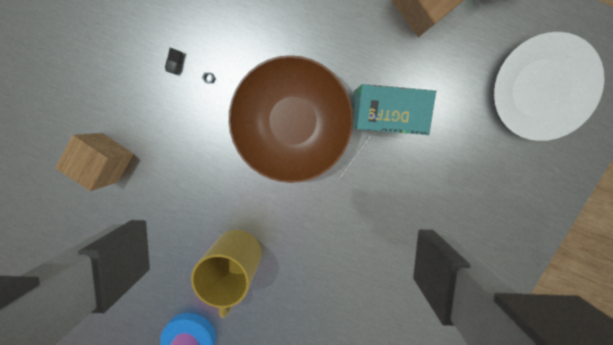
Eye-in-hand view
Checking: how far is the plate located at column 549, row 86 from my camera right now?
approximately 410 mm
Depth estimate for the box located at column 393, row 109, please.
approximately 346 mm
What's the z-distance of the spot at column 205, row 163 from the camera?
approximately 457 mm
